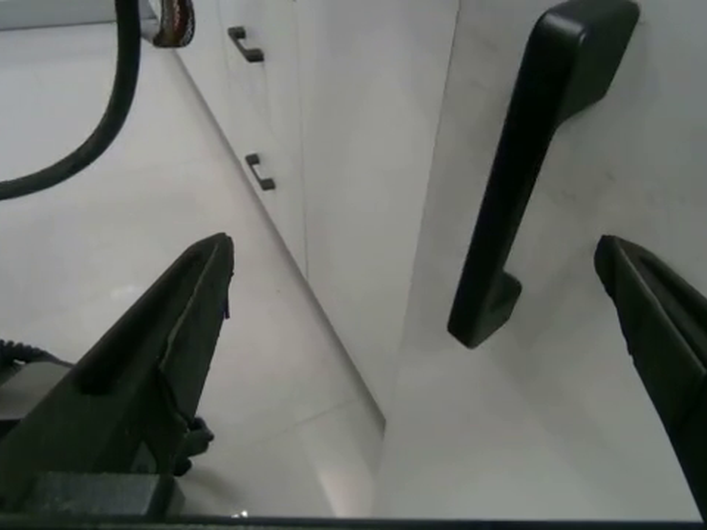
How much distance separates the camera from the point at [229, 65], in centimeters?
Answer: 90 cm.
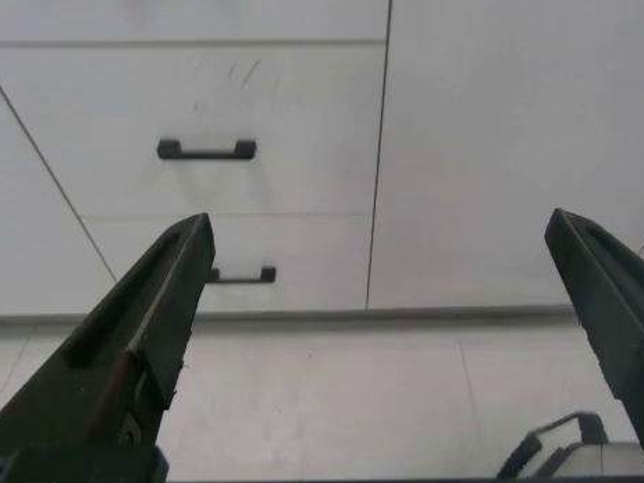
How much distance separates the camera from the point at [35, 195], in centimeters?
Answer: 54 cm.
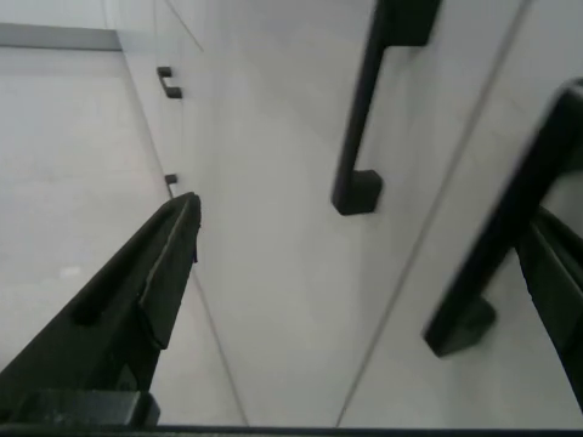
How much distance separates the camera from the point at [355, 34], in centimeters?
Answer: 20 cm.
